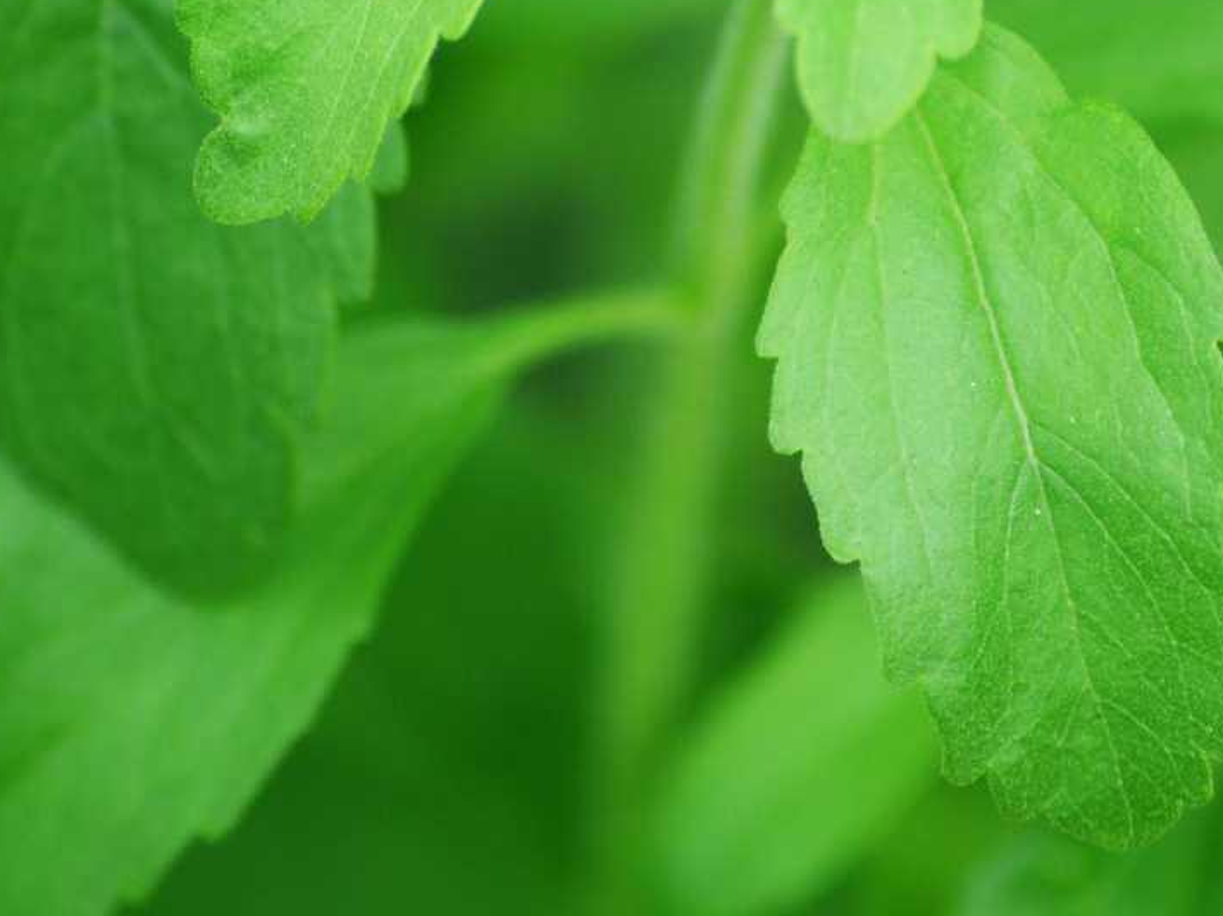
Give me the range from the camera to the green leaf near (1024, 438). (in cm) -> The depth is 17.7 cm.
